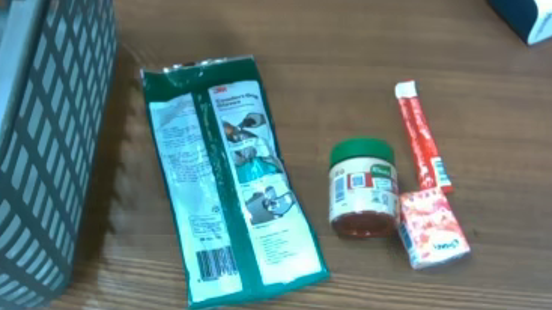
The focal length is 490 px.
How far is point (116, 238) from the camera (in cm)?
50.0
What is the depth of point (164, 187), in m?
0.53
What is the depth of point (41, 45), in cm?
28.3
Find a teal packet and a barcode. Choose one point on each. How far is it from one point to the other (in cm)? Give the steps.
Teal packet: pixel (247, 237), depth ~ 48.6 cm
Barcode: pixel (217, 261), depth ~ 47.4 cm
Offset across the image ~ 3.7 cm
Depth offset = 48.6 - 47.4 = 1.2 cm
Straight-line distance = sqrt(offset across the image**2 + depth offset**2) = sqrt(3.7**2 + 1.2**2) = 3.9 cm
